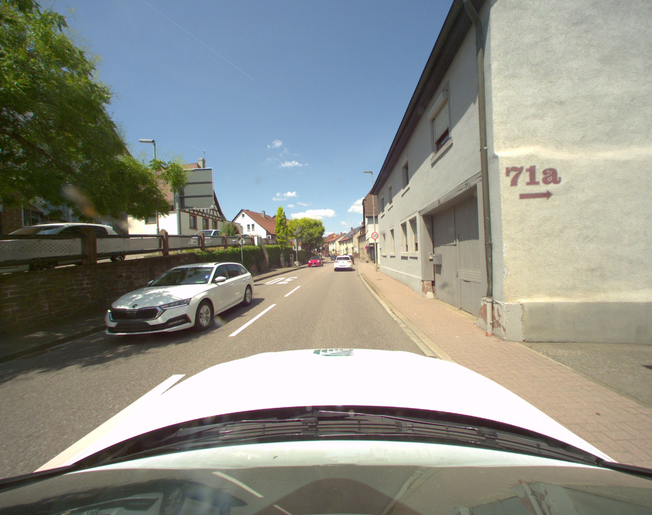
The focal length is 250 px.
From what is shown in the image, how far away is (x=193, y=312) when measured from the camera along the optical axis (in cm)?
533

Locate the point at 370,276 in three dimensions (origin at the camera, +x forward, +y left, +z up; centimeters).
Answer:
(1514, -274, -117)

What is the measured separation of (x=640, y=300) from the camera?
4026mm

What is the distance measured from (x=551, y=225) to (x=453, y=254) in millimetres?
2728

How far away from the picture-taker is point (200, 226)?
30.3 meters

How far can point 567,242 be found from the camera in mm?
4132

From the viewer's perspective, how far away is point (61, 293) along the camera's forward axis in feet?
20.8

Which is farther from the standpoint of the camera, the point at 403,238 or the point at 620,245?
the point at 403,238

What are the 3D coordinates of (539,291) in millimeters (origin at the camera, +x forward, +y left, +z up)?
(4157, -3646, -568)

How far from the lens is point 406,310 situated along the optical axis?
668cm

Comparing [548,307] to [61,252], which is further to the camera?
[61,252]

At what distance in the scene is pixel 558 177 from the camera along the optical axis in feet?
13.4

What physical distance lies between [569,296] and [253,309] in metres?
7.17

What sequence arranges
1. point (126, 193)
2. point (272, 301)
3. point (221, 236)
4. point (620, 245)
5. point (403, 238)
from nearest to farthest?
point (620, 245), point (126, 193), point (272, 301), point (403, 238), point (221, 236)

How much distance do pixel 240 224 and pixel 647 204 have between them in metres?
41.4

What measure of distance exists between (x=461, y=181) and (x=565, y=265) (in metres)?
2.45

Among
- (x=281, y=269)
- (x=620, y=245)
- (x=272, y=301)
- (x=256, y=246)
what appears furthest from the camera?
(x=281, y=269)

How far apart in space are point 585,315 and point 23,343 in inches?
408

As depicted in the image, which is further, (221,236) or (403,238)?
(221,236)

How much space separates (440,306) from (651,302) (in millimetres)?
3647

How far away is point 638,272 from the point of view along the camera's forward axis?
4.06 metres

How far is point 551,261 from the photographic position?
164 inches

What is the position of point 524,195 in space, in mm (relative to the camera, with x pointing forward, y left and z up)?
(4122, -3369, 1032)
